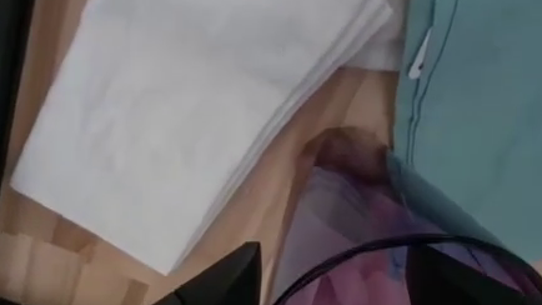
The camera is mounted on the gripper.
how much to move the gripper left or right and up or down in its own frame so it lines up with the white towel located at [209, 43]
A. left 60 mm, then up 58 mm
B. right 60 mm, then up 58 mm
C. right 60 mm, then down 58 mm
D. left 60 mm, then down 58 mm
A
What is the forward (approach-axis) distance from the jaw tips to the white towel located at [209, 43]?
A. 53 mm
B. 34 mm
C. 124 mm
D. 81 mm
C
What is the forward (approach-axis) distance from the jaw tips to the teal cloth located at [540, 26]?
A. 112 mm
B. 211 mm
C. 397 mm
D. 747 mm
A
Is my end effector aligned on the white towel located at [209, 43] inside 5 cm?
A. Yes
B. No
B
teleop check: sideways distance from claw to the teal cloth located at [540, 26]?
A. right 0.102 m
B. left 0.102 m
A
